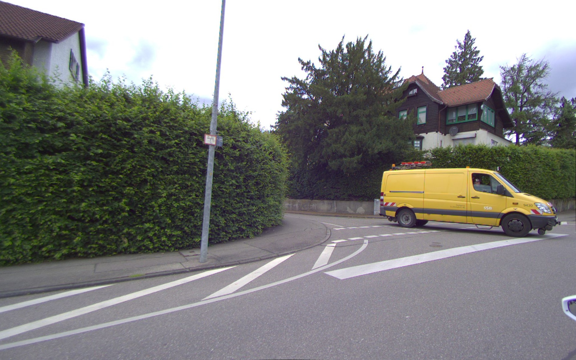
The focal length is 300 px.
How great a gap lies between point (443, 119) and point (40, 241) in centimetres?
3213

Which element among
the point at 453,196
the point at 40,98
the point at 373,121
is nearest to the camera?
the point at 40,98

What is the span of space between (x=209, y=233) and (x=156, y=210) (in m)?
1.48

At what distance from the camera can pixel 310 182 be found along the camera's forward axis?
26.4 m

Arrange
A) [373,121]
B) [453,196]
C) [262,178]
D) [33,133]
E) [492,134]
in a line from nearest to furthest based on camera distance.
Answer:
[33,133] → [262,178] → [453,196] → [373,121] → [492,134]

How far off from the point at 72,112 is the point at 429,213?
1183 cm

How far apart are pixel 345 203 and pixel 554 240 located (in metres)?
16.1

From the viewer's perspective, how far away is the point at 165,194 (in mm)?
7300

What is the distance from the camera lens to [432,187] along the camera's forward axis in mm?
11590

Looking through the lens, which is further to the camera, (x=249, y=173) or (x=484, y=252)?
(x=249, y=173)

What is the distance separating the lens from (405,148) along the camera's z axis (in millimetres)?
22521

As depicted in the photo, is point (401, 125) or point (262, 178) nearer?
point (262, 178)

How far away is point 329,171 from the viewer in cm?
2522

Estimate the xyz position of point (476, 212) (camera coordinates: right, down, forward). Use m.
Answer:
(6.66, 1.06, 10.57)

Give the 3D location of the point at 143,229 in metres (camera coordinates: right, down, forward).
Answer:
(-3.46, 1.07, 6.96)

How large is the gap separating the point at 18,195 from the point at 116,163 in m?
1.82

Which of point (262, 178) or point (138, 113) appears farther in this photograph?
point (262, 178)

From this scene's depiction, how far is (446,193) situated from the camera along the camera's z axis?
36.8ft

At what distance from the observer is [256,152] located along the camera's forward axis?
31.3ft

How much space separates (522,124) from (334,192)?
3390cm

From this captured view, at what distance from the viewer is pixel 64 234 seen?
20.4 feet

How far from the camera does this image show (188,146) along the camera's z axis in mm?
7863

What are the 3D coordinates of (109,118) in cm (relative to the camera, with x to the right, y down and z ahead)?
(-414, -140, 678)
